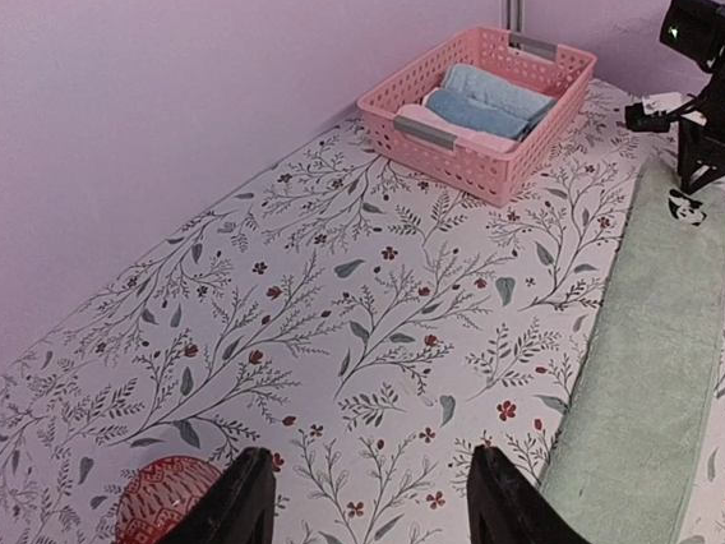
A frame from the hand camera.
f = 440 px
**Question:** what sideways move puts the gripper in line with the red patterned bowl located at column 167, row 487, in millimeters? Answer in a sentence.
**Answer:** The TCP must translate sideways to align with the red patterned bowl located at column 167, row 487, by 164 mm left.

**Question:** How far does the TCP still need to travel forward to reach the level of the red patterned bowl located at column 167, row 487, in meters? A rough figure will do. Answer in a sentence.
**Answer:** Counting only the direction the gripper points, the red patterned bowl located at column 167, row 487 is ahead of the jaw tips by 0.12 m.

